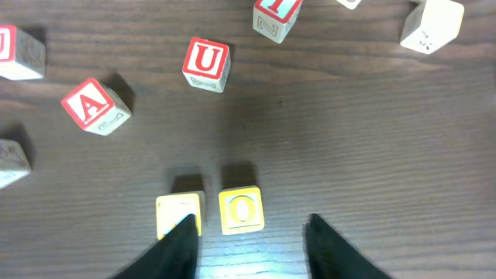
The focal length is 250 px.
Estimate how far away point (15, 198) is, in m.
0.203
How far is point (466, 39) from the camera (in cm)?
23.3
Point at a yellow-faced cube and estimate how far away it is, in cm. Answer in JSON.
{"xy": [240, 200], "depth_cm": 17.8}
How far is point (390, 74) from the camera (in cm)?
22.6
